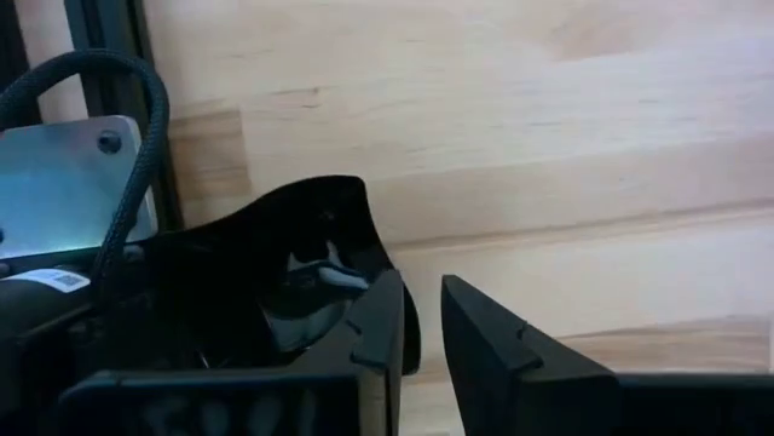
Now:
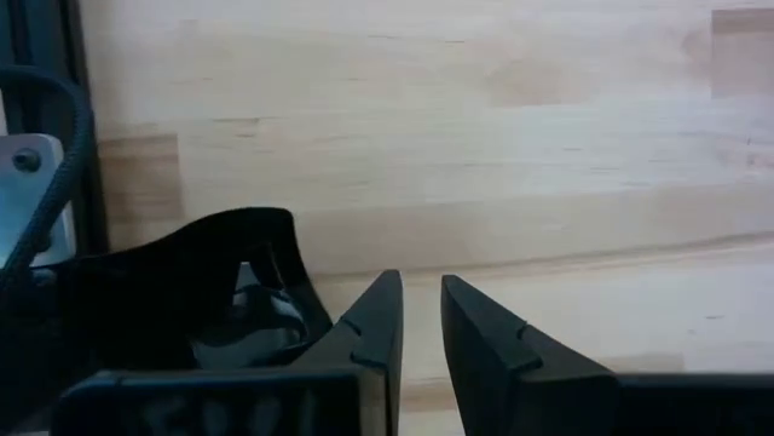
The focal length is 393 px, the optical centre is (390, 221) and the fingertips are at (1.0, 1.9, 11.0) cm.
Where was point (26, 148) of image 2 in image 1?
[107, 130]
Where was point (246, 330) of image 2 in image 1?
[317, 303]
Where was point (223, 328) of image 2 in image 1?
[295, 302]
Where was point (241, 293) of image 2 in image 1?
[311, 265]
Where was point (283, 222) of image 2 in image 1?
[356, 190]
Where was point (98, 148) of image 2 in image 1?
[168, 127]
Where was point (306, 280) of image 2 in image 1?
[379, 249]
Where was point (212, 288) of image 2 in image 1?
[287, 260]
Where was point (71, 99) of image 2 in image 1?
[145, 80]
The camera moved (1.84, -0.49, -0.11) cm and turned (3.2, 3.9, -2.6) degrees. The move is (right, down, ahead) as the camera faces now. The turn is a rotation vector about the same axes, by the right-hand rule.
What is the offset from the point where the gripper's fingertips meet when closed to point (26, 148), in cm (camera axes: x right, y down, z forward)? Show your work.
In image 1: (107, 130)
Lens distortion: small
With the camera's turn undone = (107, 130) rotated by (-3.2, -3.9, 2.6) degrees = (72, 135)
Shift in x = 72 - 26 = 46 px
Pixels from centre = 72 - 390 = -318 px
Depth = (focal length * move right - pixels from centre * move ahead) / shift = (393 * 1.84 - (-318) * (-0.11)) / 46 = (723.12 - 34.98) / 46 = 688.14 / 46 = 15.0 cm
Right of the camera ≈ -14.1 cm
Down from the camera ≈ -2.8 cm
Offset = (right, down, depth) - fingertips = (-14.1, -2.8, 15.0) - (1.0, 1.9, 11.0) = (-15.1, -4.7, 4.0) cm
Between the fingers? no
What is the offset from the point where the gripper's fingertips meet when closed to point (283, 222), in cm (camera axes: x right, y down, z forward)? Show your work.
In image 1: (356, 190)
Lens distortion: small
With the camera's turn undone = (356, 190) rotated by (-3.2, -3.9, 2.6) degrees = (330, 210)
Shift in x = 330 - 283 = 47 px
Pixels from centre = 330 - 390 = -60 px
Depth = (focal length * move right - pixels from centre * move ahead) / shift = (393 * 1.84 - (-60) * (-0.11)) / 47 = (723.12 - 6.6) / 47 = 716.52 / 47 = 15.2 cm
Right of the camera = (x - centre x) * depth / focal length = (283 - 390) * 15.2 / 393 = -4.1 cm
Down from the camera = (y - centre y) * depth / focal length = (222 - 221) * 15.2 / 393 = 0.0 cm
Offset = (right, down, depth) - fingertips = (-4.1, 0.0, 15.2) - (1.0, 1.9, 11.0) = (-5.1, -1.9, 4.2) cm
Between the fingers? no
